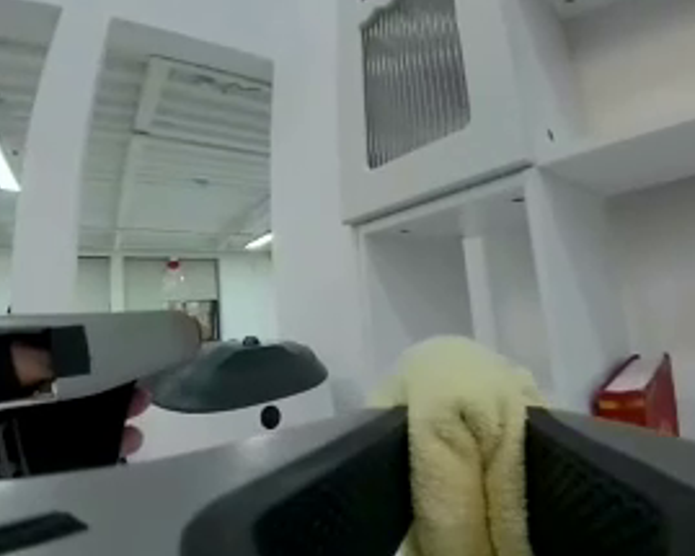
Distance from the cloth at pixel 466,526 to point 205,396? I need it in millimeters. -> 854 mm
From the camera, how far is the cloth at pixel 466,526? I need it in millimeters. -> 95 mm
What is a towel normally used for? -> It is normally used for wiping or drying things.
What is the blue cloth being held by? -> It's pale yellow, held by the gripper jaws.
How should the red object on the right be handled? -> Grip it gently by its sides so it isn't crushed or knocked over.
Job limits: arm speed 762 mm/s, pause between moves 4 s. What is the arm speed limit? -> 762 mm/s
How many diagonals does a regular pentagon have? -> A regular pentagon has five diagonals.
